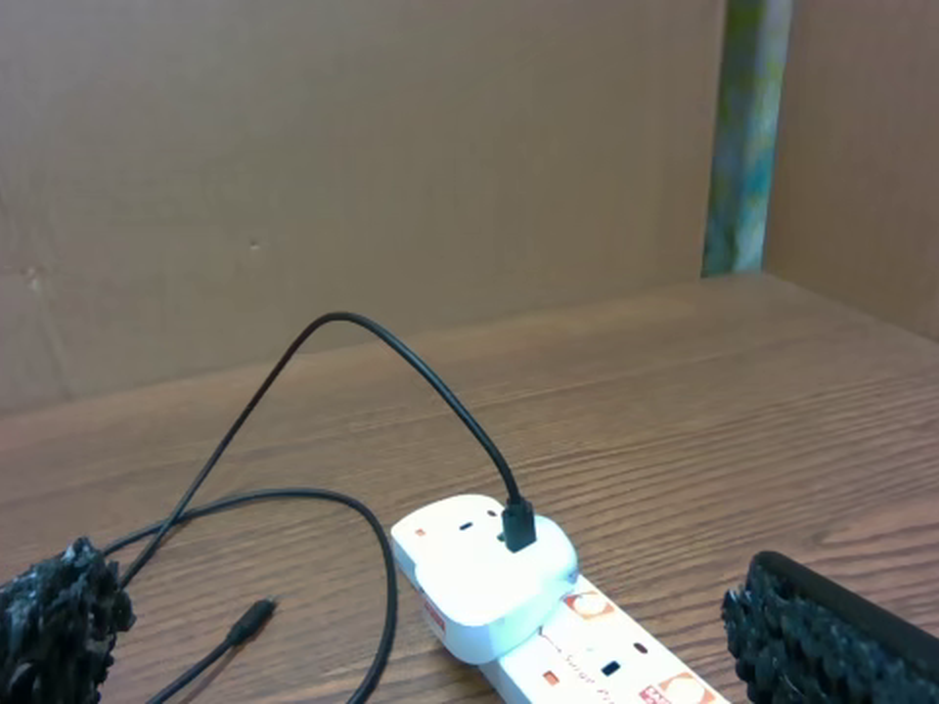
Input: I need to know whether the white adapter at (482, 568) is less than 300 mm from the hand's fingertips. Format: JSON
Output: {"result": true}
